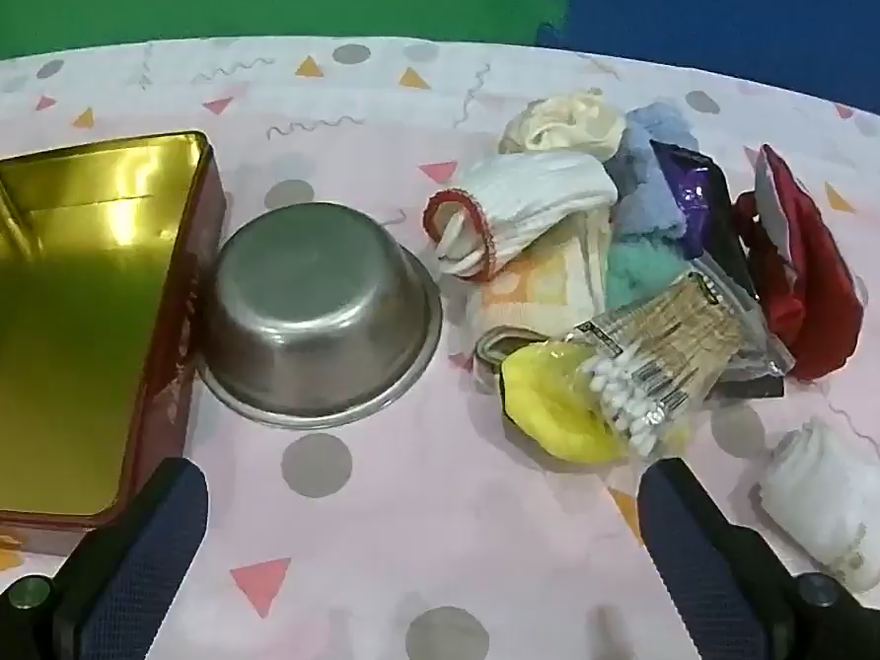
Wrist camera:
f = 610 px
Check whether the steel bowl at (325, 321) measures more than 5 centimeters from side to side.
Yes.
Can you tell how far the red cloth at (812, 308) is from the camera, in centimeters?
25.4 centimeters.
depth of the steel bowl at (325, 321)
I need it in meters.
0.261 meters.
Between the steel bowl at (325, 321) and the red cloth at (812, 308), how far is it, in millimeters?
233 millimeters.
